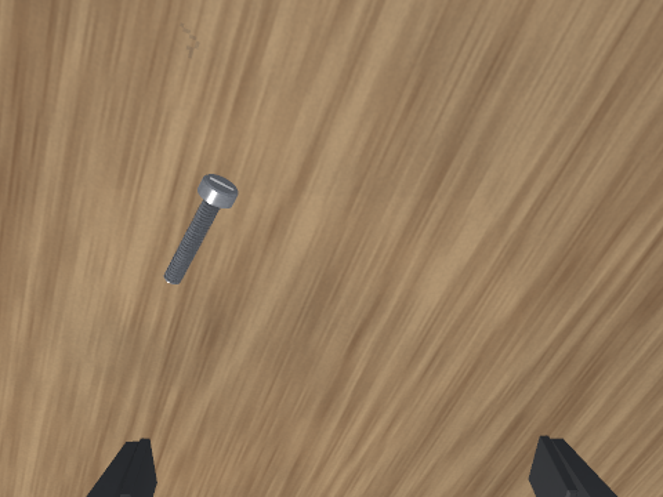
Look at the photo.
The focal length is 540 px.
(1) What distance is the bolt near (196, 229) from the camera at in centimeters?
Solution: 11.0 cm.
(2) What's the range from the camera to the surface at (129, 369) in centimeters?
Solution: 13.3 cm.
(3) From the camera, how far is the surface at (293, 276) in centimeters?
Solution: 12.2 cm.
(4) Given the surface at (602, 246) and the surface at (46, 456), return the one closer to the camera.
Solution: The surface at (602, 246).
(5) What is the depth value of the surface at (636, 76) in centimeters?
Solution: 10.2 cm.
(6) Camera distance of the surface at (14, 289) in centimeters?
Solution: 12.2 cm.
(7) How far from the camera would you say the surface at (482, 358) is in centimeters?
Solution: 13.3 cm.
